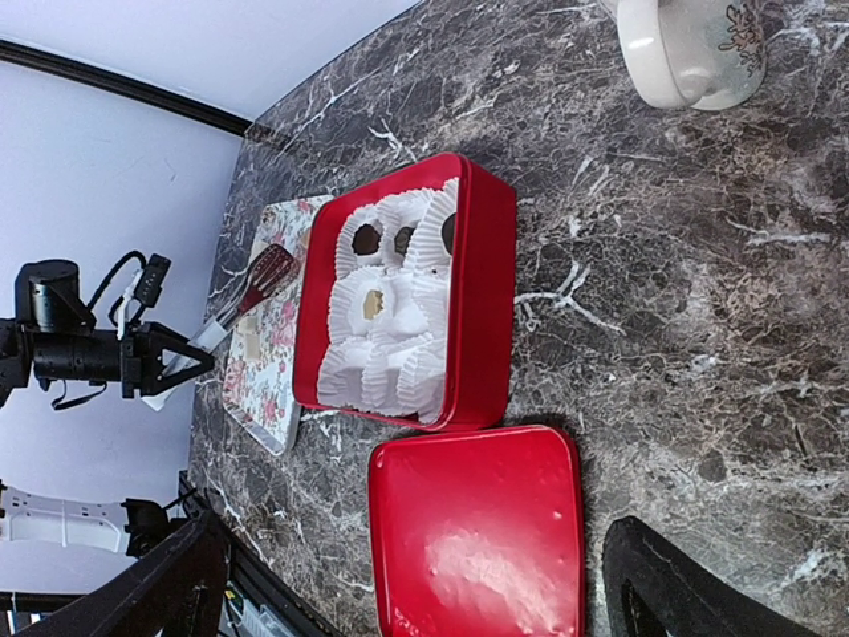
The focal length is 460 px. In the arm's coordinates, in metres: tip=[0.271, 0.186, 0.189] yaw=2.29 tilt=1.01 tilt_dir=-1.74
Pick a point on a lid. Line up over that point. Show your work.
Lid: pixel (475, 511)
Spot straight below the gripper: (649, 475)
Error right in the picture ≈ -0.122 m
Error up in the picture ≈ -0.024 m
Picture right, in the arm's axes = (cos(yaw), sin(yaw)) = (cos(2.29), sin(2.29)) = (-0.659, 0.752)
Picture up, in the arm's axes = (-sin(yaw), cos(yaw)) = (-0.752, -0.659)
Move = error right * picture right + error up * picture up = -0.122 * (-0.659, 0.752) + (-0.024) * (-0.752, -0.659) = (0.098, -0.076) m
New position = tip + move = (0.271, 0.186) + (0.098, -0.076) = (0.369, 0.110) m
Length of the move = sqrt(0.098^2 + (-0.076)^2) = 0.124 m
Lined up already (within 0.02 m)? 0.124 >= 0.02, so no
